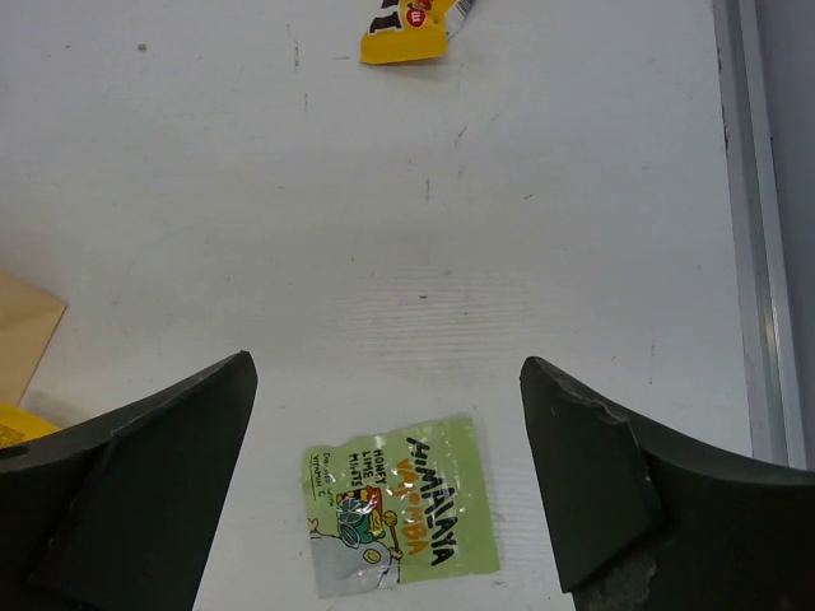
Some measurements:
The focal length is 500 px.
[request] Please say distance from gripper finger tip until the green packet at (397, 505). (in cm)
[reply] 17.1 cm.
[request] The yellow packet at (409, 31), left or right of the fingertips, and how much (cm)?
[reply] Right: 0.6 cm.
[request] In gripper-forward terms, how far away is the yellow packet at (409, 31) from the tips (cm)?
[reply] 24.3 cm.
